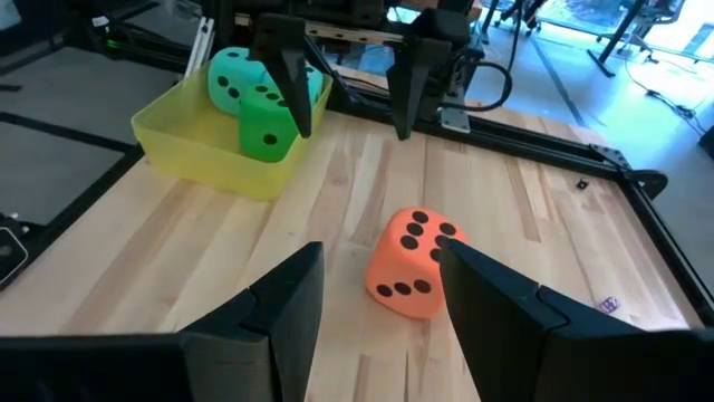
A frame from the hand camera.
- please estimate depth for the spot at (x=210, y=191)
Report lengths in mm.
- 444 millimeters
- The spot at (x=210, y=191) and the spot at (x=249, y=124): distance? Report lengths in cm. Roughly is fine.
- 10 centimeters
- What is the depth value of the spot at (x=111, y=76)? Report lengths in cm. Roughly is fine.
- 219 centimeters
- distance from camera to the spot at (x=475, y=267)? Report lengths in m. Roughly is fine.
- 0.08 meters
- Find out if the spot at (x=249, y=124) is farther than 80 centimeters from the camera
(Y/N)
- N
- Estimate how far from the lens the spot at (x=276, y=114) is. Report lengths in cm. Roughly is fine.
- 45 centimeters
